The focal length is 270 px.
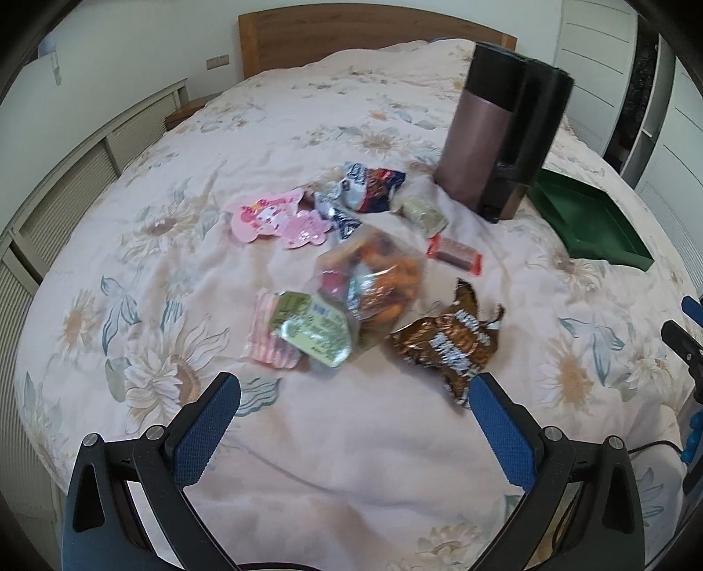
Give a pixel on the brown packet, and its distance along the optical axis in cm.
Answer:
[448, 347], 19.0 cm

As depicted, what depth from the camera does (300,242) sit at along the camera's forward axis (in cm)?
27.3

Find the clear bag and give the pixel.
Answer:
(374, 281)

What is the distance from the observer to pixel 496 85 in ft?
0.657

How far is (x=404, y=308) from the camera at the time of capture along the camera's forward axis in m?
0.205

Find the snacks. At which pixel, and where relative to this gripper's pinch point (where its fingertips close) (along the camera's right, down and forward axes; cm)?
(352, 272), offset (0.0, -5.2, 6.8)

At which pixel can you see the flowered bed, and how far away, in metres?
(352, 439), 0.171 metres

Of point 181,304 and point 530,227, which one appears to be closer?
point 181,304

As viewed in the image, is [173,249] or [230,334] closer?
[230,334]

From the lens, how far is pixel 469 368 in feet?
0.574

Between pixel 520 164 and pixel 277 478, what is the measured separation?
35.3 cm

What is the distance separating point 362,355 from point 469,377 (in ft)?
0.278

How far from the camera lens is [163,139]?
1.753 feet

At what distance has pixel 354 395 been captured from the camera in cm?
19.1

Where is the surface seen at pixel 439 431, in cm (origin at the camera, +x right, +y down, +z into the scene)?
(6.3, 9.9, 17.3)

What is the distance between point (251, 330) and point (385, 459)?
14.7 centimetres

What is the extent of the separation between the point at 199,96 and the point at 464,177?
2.026 m

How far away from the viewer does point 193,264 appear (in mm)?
244

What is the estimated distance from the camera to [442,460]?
0.160 meters

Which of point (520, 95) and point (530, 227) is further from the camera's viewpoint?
point (530, 227)

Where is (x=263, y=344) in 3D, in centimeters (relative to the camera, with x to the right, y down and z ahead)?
(-7.2, 3.9, 20.8)
